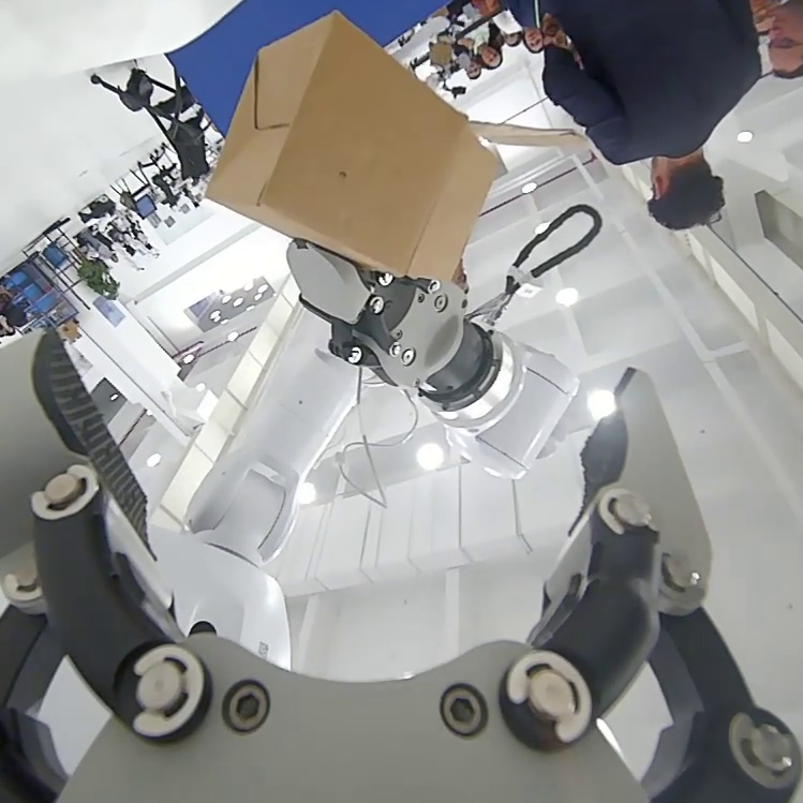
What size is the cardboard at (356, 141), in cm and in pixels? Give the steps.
Physical size ~ 12.7 cm
Edge pixels: (242, 94), (486, 196)
Size in the image = sqrt((486 - 242)**2 + (196 - 94)**2) = 264 px
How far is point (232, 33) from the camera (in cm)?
109.0
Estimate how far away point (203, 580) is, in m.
0.48
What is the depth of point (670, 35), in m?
1.21
